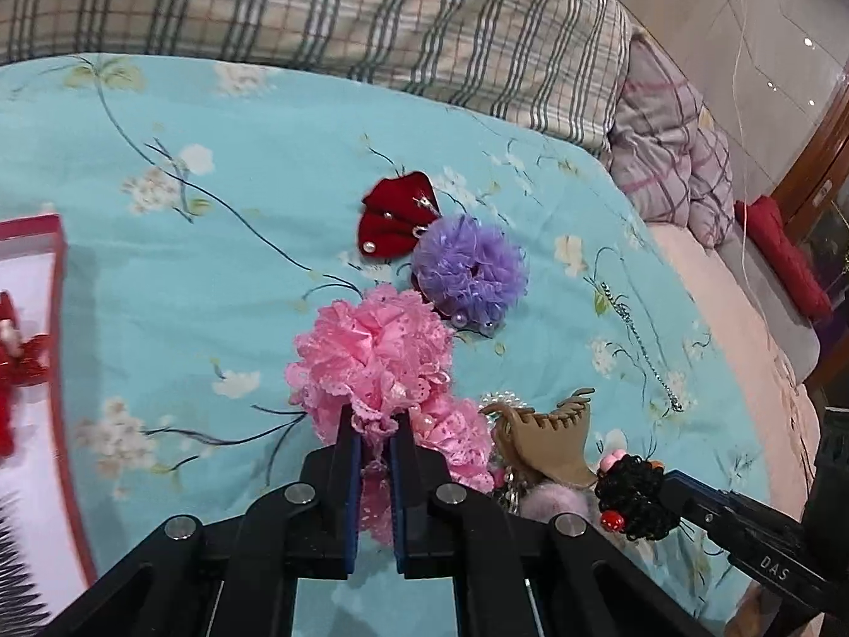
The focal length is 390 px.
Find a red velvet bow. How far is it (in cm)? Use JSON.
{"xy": [399, 209], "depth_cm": 28.7}
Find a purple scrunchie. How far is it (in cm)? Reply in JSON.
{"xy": [466, 266], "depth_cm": 24.8}
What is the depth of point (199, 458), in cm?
18.1
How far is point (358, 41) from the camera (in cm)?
36.1
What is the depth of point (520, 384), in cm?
25.7
